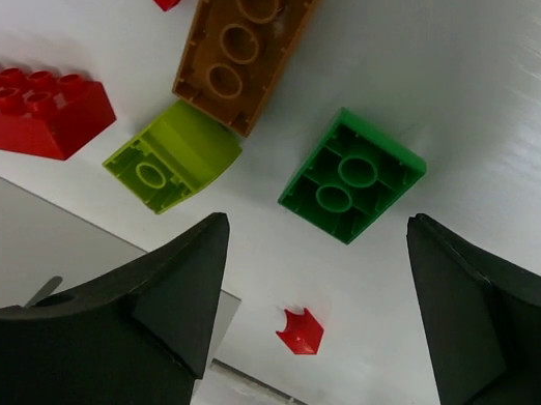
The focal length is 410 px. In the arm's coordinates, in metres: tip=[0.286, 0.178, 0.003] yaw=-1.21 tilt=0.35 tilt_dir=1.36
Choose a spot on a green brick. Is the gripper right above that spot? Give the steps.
Green brick: pixel (357, 172)
Going straight down, the gripper lands at: (318, 217)
Gap right in the image ~ 0.012 m
Gap up in the image ~ 0.021 m
Image right, in the arm's axes = (cos(yaw), sin(yaw)) = (cos(-1.21), sin(-1.21)) = (0.353, -0.936)
Image up, in the arm's axes = (-sin(yaw), cos(yaw)) = (0.936, 0.353)
Move = gap right * image right + gap up * image up = 0.012 * (0.353, -0.936) + 0.021 * (0.936, 0.353) = (0.024, -0.004) m
Target = tip + move = (0.286, 0.178) + (0.024, -0.004) = (0.310, 0.174) m
Distance to move = sqrt(0.024**2 + (-0.004)**2) = 0.024 m
Lined up (within 0.02 m)? 0.024 >= 0.02, so no
